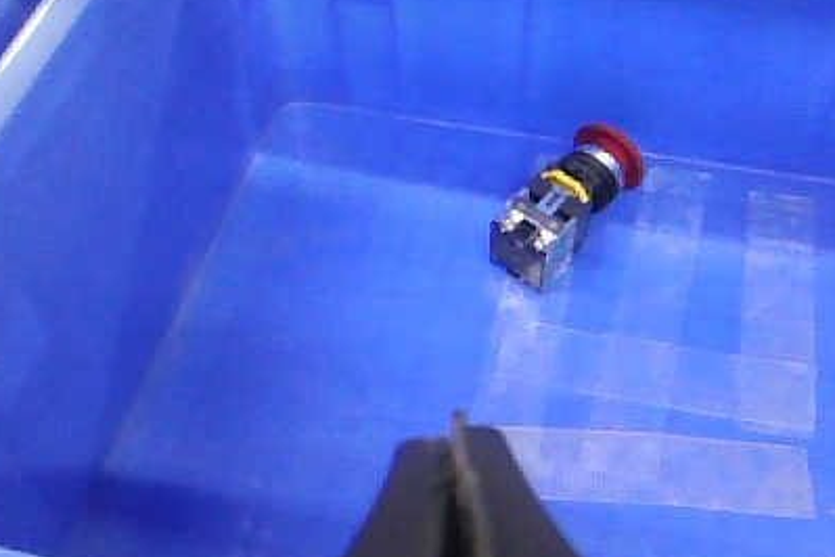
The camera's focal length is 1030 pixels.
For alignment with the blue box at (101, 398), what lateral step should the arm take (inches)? left: 5 in
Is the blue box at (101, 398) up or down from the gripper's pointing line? down
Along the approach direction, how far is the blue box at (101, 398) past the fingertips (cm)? approximately 25 cm
